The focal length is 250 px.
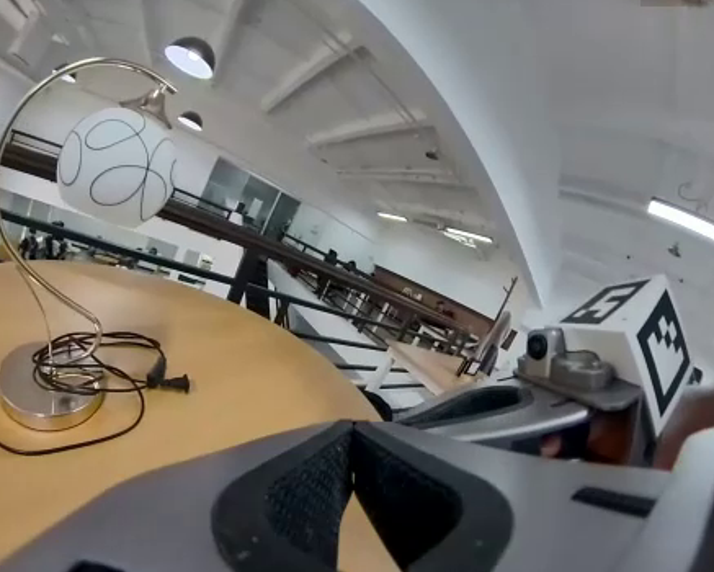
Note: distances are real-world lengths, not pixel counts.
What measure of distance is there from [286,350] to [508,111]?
8.305 feet

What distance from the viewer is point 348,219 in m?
6.300

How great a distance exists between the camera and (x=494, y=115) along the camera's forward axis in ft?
5.344

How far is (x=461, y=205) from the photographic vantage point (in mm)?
5016

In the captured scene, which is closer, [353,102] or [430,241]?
[353,102]

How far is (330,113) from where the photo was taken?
14.120 feet

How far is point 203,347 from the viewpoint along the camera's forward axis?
0.471 metres

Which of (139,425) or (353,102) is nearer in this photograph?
(139,425)

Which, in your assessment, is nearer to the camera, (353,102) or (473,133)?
(473,133)

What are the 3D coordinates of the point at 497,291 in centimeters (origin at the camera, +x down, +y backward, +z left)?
(9.9, -519.8, -317.5)

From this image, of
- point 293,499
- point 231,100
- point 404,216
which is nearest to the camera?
point 293,499

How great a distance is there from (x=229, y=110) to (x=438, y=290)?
251.95 inches

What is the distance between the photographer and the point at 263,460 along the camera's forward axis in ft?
0.211

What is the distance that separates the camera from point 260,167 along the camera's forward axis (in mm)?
5331

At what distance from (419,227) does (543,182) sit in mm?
3736

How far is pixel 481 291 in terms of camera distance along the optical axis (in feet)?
17.804

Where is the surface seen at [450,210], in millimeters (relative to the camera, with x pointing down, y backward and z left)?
(-1747, -5394, -2124)

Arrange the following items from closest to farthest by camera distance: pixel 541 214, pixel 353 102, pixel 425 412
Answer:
pixel 425 412 → pixel 541 214 → pixel 353 102

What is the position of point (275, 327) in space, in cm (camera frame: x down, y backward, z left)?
(13.7, -78.0, 27.0)

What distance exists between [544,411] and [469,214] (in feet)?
19.011

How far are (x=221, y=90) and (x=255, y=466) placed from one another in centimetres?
648.6

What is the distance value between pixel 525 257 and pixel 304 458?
3562mm

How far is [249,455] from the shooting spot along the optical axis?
0.220 feet
